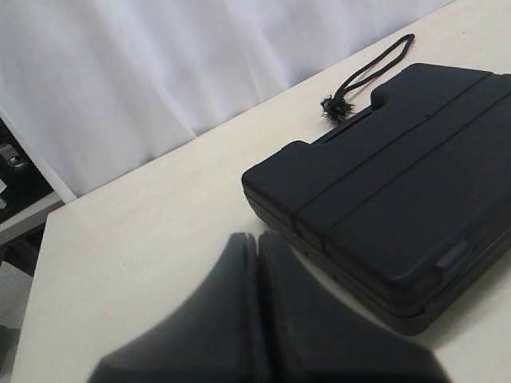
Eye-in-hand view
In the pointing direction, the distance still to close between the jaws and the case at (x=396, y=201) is 6in.
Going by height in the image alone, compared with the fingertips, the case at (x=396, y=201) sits higher.
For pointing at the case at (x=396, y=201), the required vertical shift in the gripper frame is down.
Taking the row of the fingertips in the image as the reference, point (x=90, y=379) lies below it.
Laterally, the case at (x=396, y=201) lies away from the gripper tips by 4in to the right.
